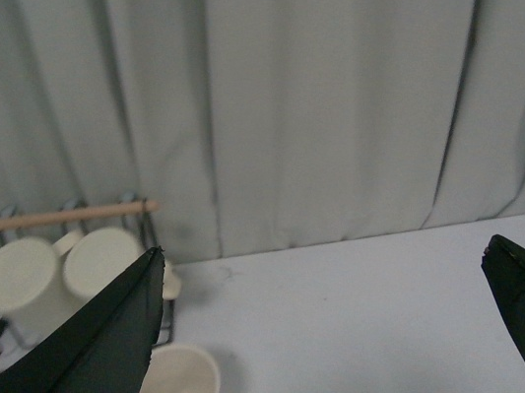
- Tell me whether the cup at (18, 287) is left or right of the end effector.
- Left.
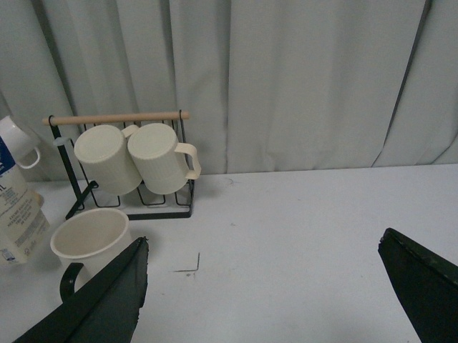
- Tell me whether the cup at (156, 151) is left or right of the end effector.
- Left.
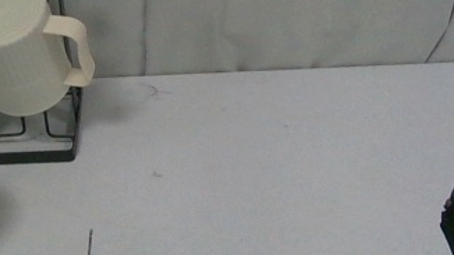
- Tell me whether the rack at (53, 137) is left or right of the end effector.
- Left.
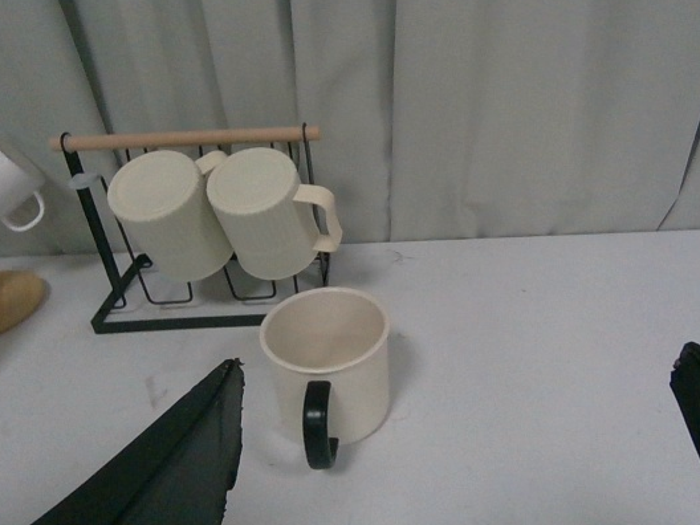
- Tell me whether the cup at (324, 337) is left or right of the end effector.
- Left.
